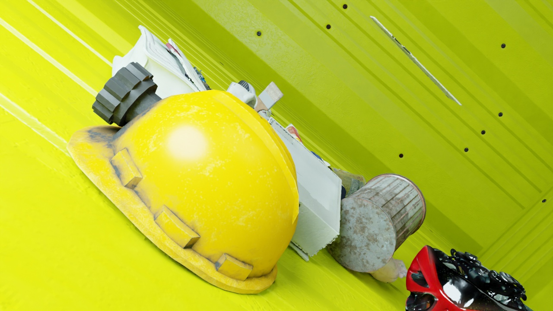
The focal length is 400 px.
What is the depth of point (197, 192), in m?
0.347
